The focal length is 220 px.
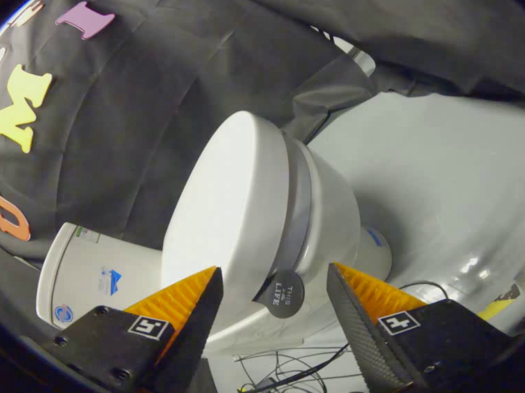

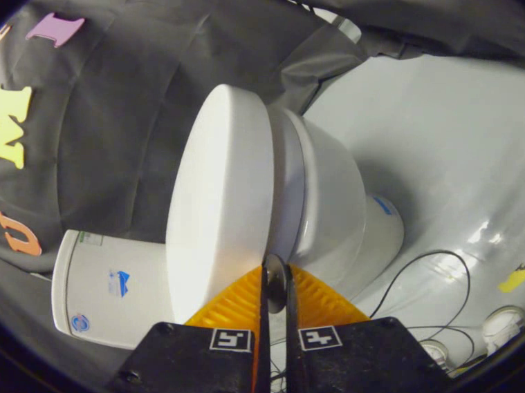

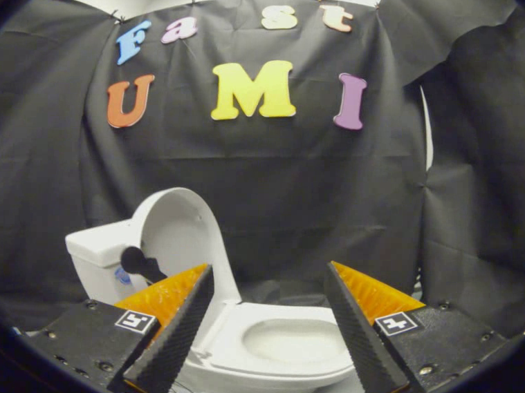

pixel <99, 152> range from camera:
96.4cm.
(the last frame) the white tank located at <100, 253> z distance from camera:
28.2cm.
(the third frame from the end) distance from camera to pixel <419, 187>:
49.2cm.
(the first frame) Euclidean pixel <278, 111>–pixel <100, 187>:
94.1cm.
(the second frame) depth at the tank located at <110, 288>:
37.0cm.
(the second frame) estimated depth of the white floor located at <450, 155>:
37.9cm.
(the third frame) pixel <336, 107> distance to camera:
89.2cm.
